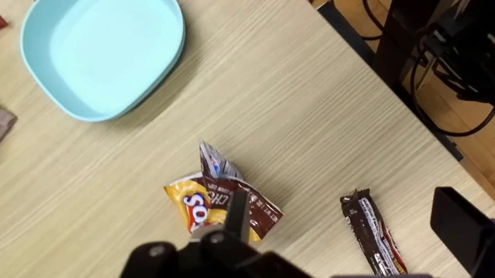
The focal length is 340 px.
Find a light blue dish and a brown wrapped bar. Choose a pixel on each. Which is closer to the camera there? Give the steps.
Light blue dish: at (107, 51), depth ≈ 42.7 cm
Brown wrapped bar: at (371, 232), depth ≈ 35.3 cm
Comparison: 35.3 < 42.7
Closer to the camera: brown wrapped bar
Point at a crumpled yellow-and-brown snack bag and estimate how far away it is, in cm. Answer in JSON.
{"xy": [218, 195], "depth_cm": 34.1}
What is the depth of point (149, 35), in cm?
42.1
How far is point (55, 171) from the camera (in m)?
0.424
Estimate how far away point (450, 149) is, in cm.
97.5
